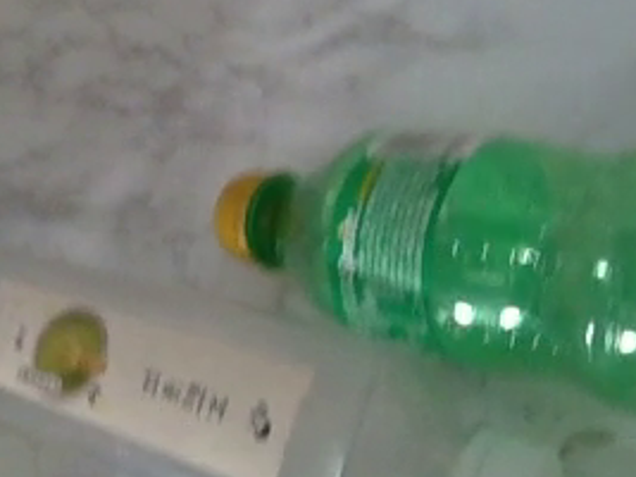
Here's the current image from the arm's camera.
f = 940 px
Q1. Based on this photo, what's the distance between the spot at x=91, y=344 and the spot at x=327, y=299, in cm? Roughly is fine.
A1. 7 cm

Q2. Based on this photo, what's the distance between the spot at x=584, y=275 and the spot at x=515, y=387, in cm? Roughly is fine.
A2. 6 cm

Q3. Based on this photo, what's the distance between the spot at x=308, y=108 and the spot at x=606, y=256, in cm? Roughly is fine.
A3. 15 cm

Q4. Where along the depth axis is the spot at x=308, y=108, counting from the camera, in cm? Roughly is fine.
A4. 34 cm

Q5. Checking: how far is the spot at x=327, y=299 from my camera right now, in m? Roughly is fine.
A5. 0.26 m

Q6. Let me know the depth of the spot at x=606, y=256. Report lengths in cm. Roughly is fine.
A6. 21 cm

